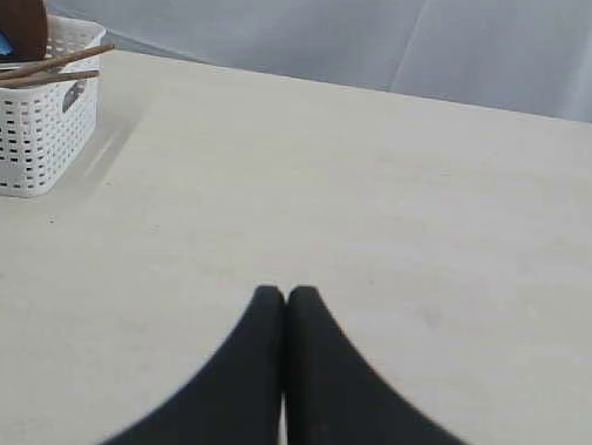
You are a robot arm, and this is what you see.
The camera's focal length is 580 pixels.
(1) Find the depth of the surface at 45,134. Report lengths in centimetres.
Solution: 41.3 cm
(2) Please report the distance between the lens and the surface at 533,33. Report lengths in centimetres.
Solution: 87.3 cm
(3) How much more depth does the surface at 442,86 have than the surface at 412,142 (centimetres)?
Solution: 35.7 cm
(4) Along the viewing direction, how far away is the surface at 128,376 (centimetres)?
Solution: 31.6 cm
